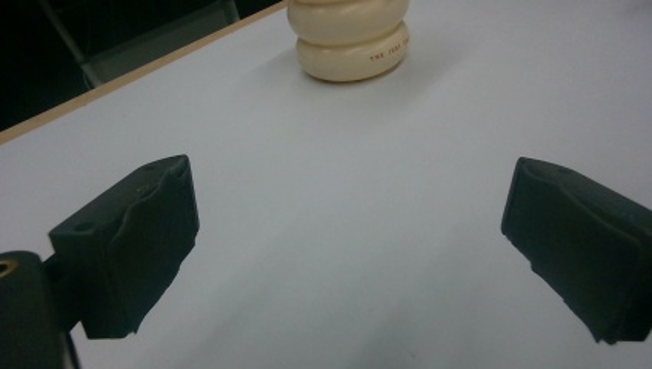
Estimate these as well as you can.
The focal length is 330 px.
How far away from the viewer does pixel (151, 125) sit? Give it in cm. Close to 29.9 centimeters.
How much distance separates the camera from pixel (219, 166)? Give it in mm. The depth is 235 millimeters.
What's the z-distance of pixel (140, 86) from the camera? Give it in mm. The depth is 370 millimeters.
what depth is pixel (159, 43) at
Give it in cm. I'd say 161.4 centimeters.
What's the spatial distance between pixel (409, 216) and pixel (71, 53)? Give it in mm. Roughly 1667 millimeters.
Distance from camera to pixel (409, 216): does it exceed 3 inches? Yes.
